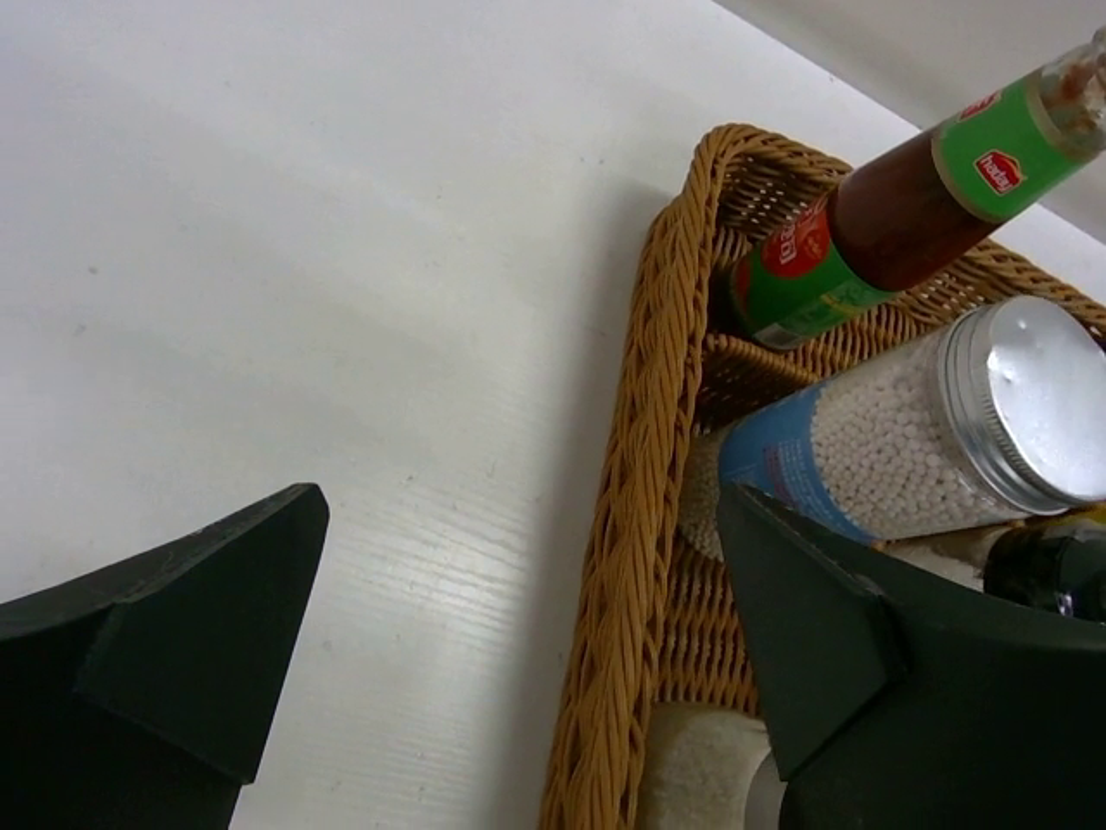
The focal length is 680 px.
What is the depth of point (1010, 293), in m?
0.367
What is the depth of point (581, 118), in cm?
36.0
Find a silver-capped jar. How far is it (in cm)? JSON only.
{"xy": [970, 427], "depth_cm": 17.1}
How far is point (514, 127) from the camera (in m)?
0.341
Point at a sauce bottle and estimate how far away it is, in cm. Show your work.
Pixel: (908, 211)
Opposite edges: (892, 149), (954, 258)
Span in the image = sqrt((954 - 892)^2 + (258 - 149)^2) = 125 px
Physical span: about 4.7 cm
Distance from the camera = focal length * physical span / span in the image = 680 * 4.7 / 125 = 25.6 cm
